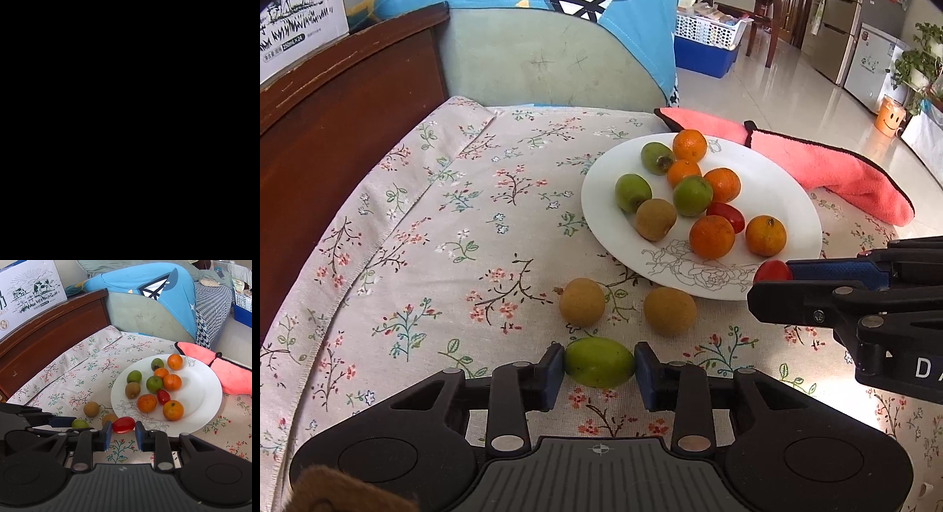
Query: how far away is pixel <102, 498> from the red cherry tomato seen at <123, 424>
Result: 10.3 cm
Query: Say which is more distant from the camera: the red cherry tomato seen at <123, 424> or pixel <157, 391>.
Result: pixel <157, 391>
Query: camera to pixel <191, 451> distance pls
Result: 6.4 cm
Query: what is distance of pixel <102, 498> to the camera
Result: 3.8 cm
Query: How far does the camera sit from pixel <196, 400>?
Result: 22.3 cm
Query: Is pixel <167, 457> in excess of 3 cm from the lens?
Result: yes
